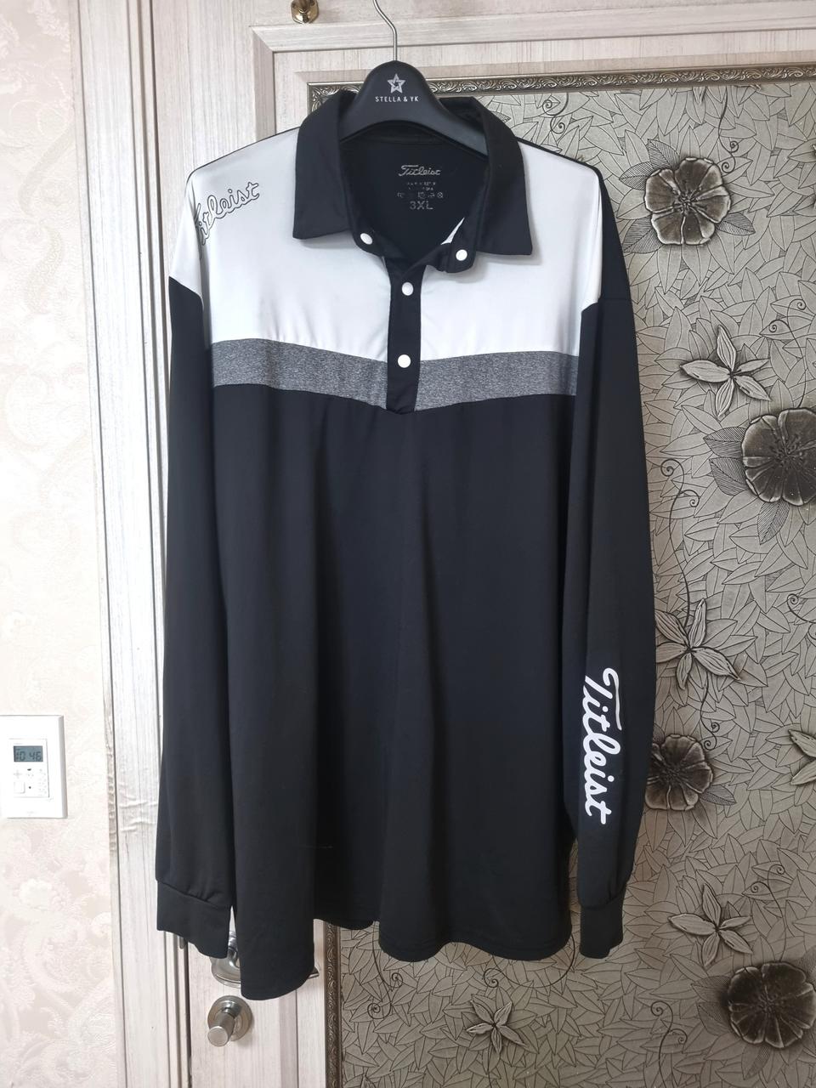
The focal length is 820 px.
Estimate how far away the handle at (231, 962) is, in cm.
90.2
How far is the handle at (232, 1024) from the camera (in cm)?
92.0
